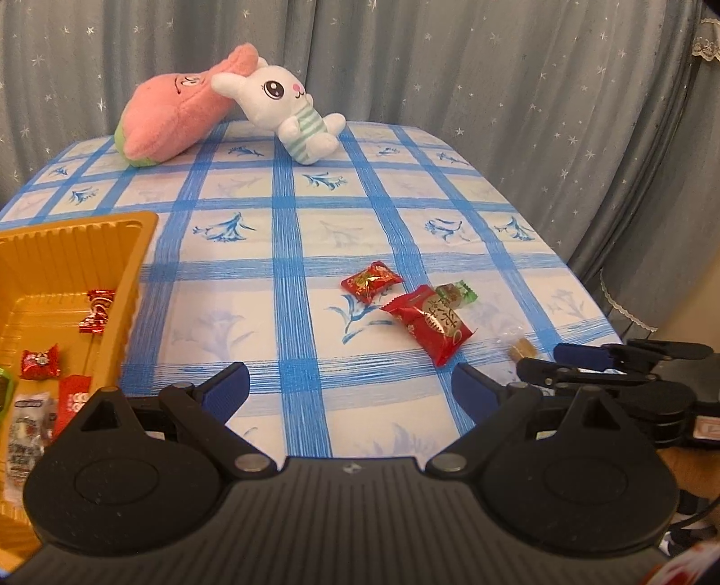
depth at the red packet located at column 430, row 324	0.242 metres.
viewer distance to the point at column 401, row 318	0.254 metres.
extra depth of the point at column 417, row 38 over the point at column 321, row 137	0.167 metres.
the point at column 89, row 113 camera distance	0.494 metres.
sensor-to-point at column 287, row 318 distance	0.262 metres.
